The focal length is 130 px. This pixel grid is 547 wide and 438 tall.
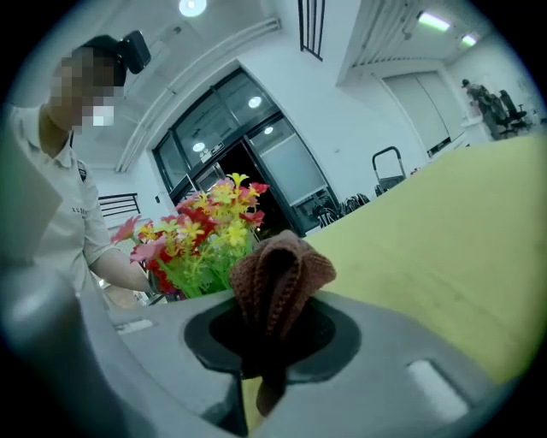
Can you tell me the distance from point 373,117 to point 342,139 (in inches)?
34.43

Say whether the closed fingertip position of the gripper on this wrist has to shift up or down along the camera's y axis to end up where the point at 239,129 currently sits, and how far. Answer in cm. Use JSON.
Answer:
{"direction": "up", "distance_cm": 199.0}

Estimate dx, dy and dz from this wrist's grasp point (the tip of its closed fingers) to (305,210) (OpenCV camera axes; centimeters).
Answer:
(64.6, -26.4, 256.6)

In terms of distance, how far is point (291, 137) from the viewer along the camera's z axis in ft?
7.767

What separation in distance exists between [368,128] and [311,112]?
110.6cm

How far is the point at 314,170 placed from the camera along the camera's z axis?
7.999 feet

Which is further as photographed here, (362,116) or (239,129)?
(239,129)

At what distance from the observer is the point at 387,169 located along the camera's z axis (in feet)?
6.128

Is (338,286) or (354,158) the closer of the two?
(338,286)

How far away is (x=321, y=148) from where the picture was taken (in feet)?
6.686

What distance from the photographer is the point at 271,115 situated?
7.323 ft

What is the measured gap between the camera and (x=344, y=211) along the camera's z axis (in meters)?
1.825

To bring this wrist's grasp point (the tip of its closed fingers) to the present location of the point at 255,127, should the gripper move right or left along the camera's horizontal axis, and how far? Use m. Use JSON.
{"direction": "left", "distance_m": 0.398}

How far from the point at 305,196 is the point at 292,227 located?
0.694m

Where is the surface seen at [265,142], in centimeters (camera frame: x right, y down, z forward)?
(-20.7, -164.2, 249.1)

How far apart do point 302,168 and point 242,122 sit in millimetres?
1755

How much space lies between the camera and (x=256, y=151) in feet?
8.094

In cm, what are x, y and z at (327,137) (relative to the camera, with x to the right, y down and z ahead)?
(93.1, -146.7, 197.0)

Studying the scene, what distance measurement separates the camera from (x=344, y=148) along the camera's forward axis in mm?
1959

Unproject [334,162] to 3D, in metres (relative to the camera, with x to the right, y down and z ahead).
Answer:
(1.047, -1.007, 2.055)

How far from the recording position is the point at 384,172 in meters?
1.894

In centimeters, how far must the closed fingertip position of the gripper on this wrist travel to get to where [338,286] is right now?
11.9

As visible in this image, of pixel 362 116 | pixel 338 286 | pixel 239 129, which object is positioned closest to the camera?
pixel 338 286

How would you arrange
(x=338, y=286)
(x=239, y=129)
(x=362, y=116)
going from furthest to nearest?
1. (x=239, y=129)
2. (x=362, y=116)
3. (x=338, y=286)

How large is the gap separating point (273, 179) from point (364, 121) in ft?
6.918

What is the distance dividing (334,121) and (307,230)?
2.229 m

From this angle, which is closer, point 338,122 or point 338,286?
point 338,286
